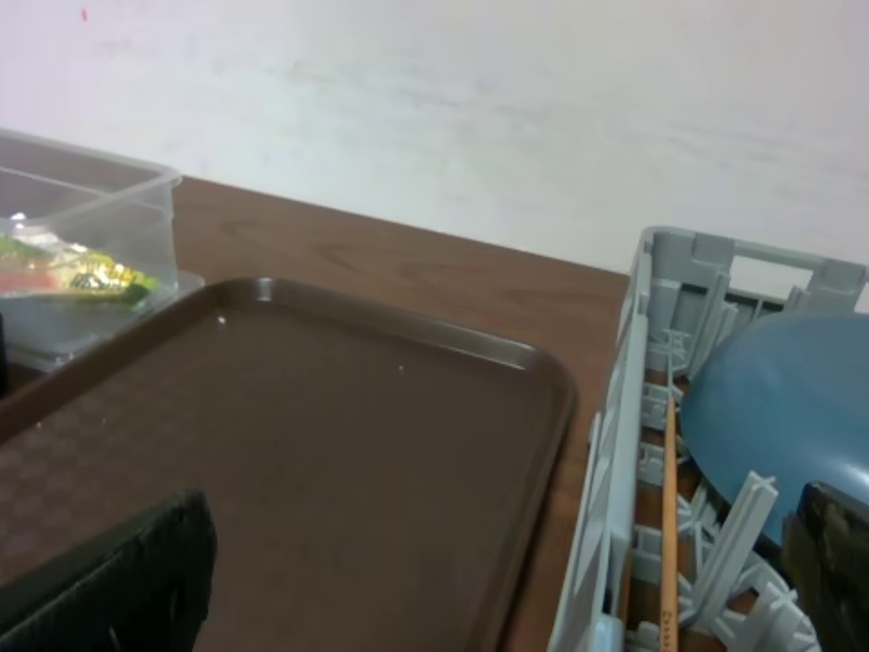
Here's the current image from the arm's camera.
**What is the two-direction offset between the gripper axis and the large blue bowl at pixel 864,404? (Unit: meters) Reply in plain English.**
In the gripper frame, pointing the fingers straight at the large blue bowl at pixel 864,404 calls for a shift of 0.166 m to the right and 0.070 m down.

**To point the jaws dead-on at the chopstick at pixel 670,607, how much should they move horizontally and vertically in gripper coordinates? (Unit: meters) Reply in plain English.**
Aligning the claw with the chopstick at pixel 670,607 in the gripper frame takes 0.076 m to the right and 0.141 m down.

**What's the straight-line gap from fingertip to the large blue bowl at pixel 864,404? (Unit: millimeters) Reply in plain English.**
Right now, the large blue bowl at pixel 864,404 is 235 mm from the gripper tips.

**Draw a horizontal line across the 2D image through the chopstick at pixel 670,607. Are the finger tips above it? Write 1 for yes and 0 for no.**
1.

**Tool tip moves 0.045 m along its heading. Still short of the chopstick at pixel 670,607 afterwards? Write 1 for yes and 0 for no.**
1

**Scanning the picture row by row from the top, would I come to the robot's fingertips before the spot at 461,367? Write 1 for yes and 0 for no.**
0.

